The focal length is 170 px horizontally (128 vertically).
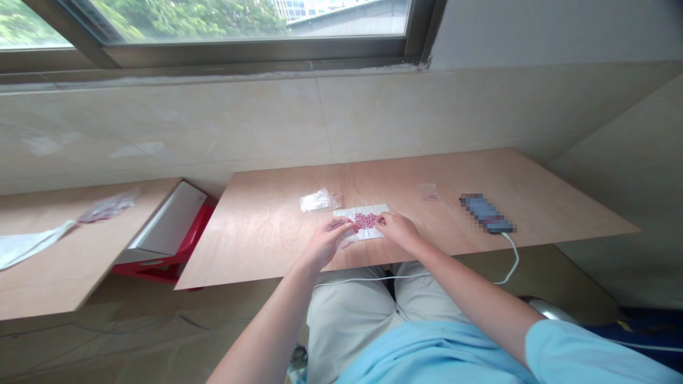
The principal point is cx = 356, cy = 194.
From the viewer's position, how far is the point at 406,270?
18.68 inches

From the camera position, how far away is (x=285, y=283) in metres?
0.30

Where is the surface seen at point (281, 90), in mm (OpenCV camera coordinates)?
(-202, -372, 470)

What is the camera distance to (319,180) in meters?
0.65

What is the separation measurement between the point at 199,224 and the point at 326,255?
2.193 ft

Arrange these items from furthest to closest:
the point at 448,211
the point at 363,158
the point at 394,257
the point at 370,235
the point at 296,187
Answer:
the point at 363,158 → the point at 296,187 → the point at 448,211 → the point at 370,235 → the point at 394,257

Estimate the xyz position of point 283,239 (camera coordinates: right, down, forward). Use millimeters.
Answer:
(-200, 166, 481)

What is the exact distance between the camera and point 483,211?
550 mm

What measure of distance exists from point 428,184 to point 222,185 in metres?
0.86

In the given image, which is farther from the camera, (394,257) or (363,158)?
(363,158)

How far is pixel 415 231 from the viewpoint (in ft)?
1.32

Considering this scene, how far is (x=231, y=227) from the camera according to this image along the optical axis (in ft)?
1.69

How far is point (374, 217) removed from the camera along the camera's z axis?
0.52 m

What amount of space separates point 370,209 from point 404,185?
182mm

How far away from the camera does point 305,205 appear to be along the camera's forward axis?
0.56 metres

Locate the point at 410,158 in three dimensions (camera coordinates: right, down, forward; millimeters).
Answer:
(235, -206, 746)

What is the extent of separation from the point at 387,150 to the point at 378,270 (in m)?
0.56

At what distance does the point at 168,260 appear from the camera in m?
0.84

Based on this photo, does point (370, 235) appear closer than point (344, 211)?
Yes

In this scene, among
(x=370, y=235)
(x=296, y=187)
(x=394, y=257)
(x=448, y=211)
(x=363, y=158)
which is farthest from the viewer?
(x=363, y=158)

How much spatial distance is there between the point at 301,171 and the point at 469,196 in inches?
24.09

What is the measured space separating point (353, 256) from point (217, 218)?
450 millimetres

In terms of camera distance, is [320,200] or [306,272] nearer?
[306,272]
